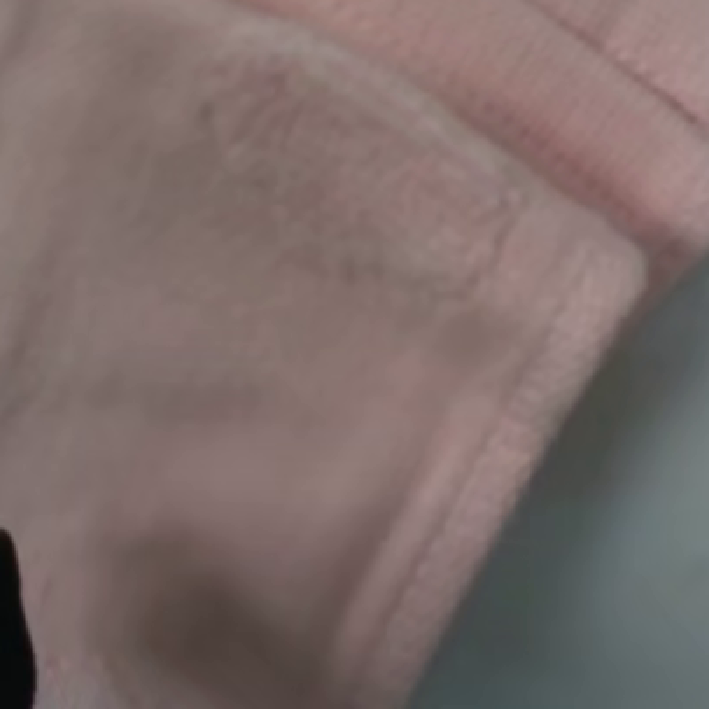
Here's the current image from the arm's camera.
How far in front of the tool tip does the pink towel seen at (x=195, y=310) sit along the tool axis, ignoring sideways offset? approximately 0.019 meters
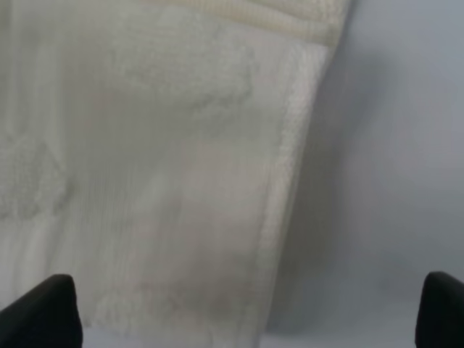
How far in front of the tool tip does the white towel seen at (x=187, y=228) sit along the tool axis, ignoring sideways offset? approximately 0.033 meters
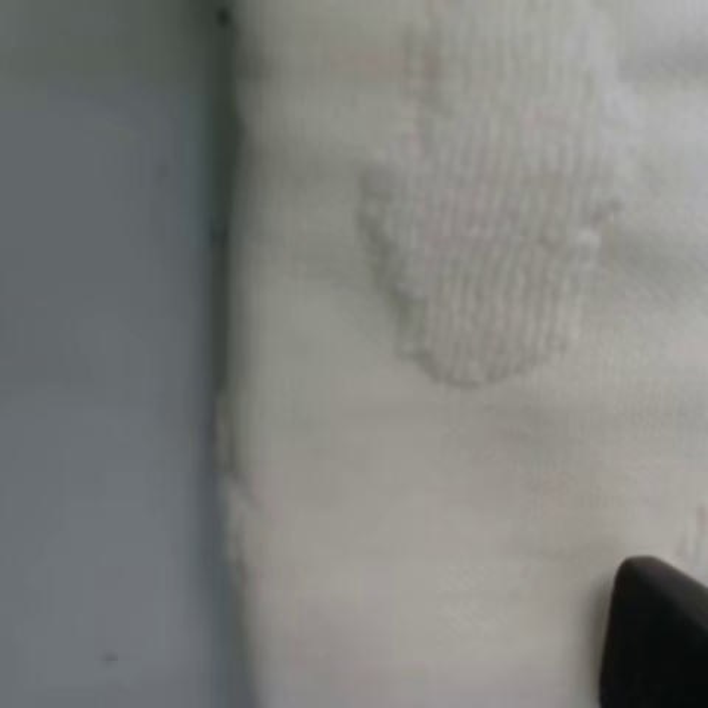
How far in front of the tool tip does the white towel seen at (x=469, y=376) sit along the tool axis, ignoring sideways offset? approximately 0.010 meters
